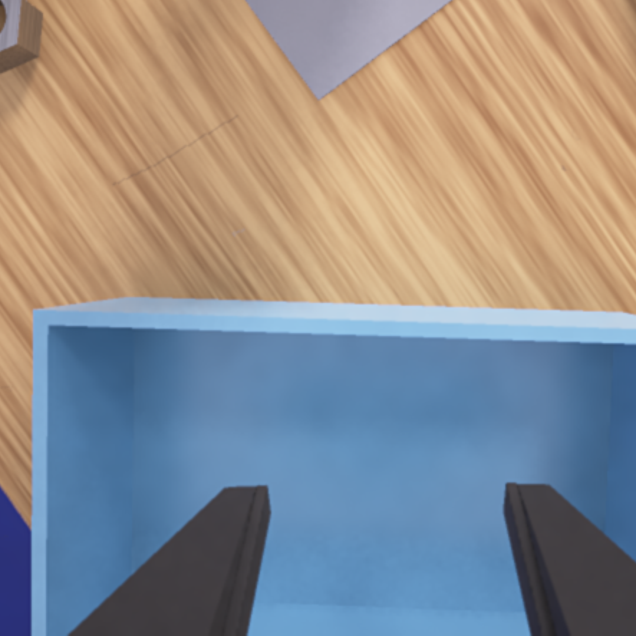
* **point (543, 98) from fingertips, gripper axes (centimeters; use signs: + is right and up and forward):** (4.1, 4.8, 8.9)
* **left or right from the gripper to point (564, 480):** right
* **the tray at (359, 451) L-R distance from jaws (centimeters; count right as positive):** -0.6
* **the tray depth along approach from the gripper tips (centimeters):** 4.8
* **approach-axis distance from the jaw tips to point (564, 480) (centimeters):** 4.4
